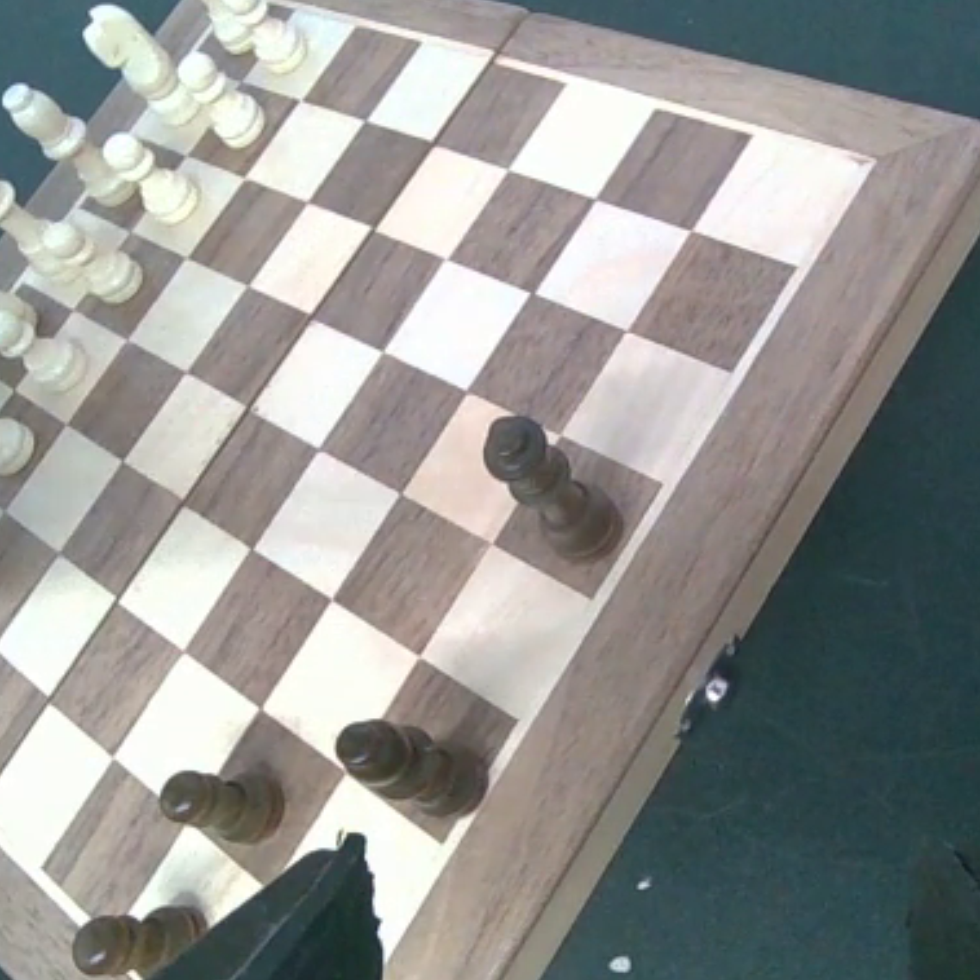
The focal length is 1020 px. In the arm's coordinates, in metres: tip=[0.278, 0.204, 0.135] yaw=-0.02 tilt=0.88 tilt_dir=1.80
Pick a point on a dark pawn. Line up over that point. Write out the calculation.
Dark pawn: pixel (580, 513)
Spot straight below the gripper: (818, 940)
Offset right in the image ~ -0.038 m
Offset up in the image ~ 0.083 m
Image right, in the arm's axes = (cos(yaw), sin(yaw)) = (cos(-0.02), sin(-0.02)) = (1.000, -0.020)
Image up, in the arm's axes = (-sin(yaw), cos(yaw)) = (0.020, 1.000)
Move = offset right * image right + offset up * image up = -0.038 * (1.000, -0.020) + 0.083 * (0.020, 1.000) = (-0.036, 0.084) m
Goal = tip + move = (0.278, 0.204) + (-0.036, 0.084) = (0.242, 0.288) m
Length of the move = sqrt((-0.036)**2 + 0.084**2) = 0.091 m
Lined up before moving (within 0.02 m)? 0.091 >= 0.02, so no
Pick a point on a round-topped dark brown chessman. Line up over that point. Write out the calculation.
Round-topped dark brown chessman: pixel (241, 810)
Spot straight below the gripper: (818, 940)
Offset right in the image ~ -0.117 m
Offset up in the image ~ 0.026 m
Image right, in the arm's axes = (cos(yaw), sin(yaw)) = (cos(-0.02), sin(-0.02)) = (1.000, -0.020)
Image up, in the arm's axes = (-sin(yaw), cos(yaw)) = (0.020, 1.000)
Move = offset right * image right + offset up * image up = -0.117 * (1.000, -0.020) + 0.026 * (0.020, 1.000) = (-0.116, 0.028) m
Goal = tip + move = (0.278, 0.204) + (-0.116, 0.028) = (0.162, 0.232) m
Length of the move = sqrt((-0.116)**2 + 0.028**2) = 0.119 m
Lined up before moving (within 0.02 m)? 0.119 >= 0.02, so no
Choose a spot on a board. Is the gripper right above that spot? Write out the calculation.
Board: pixel (678, 254)
Spot straight below the gripper: (818, 940)
Offset right in the image ~ -0.019 m
Offset up in the image ~ 0.158 m
Image right, in the arm's axes = (cos(yaw), sin(yaw)) = (cos(-0.02), sin(-0.02)) = (1.000, -0.020)
Image up, in the arm's axes = (-sin(yaw), cos(yaw)) = (0.020, 1.000)
Move = offset right * image right + offset up * image up = -0.019 * (1.000, -0.020) + 0.158 * (0.020, 1.000) = (-0.016, 0.158) m
Goal = tip + move = (0.278, 0.204) + (-0.016, 0.158) = (0.262, 0.362) m
Length of the move = sqrt((-0.016)**2 + 0.158**2) = 0.159 m
Lined up (within 0.02 m)? 0.159 >= 0.02, so no
